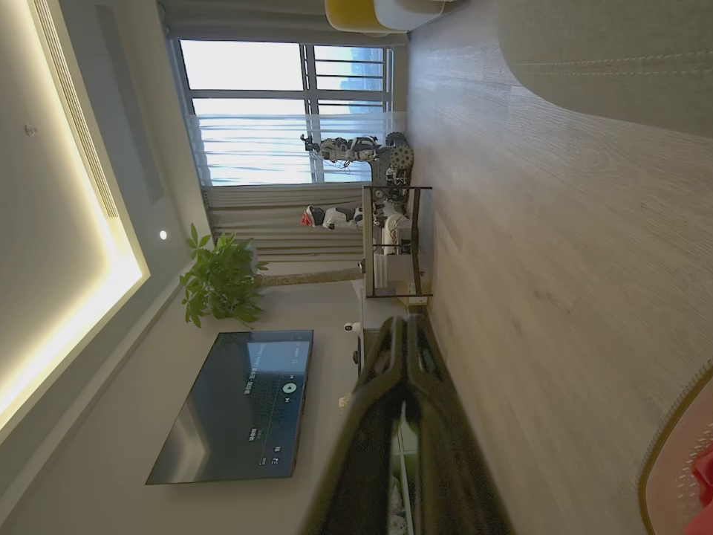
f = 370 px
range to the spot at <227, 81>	3.7 metres
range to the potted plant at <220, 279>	3.7 metres
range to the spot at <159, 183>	3.9 metres
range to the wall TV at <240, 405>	2.7 metres
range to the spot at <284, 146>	3.9 metres
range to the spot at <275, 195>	3.9 metres
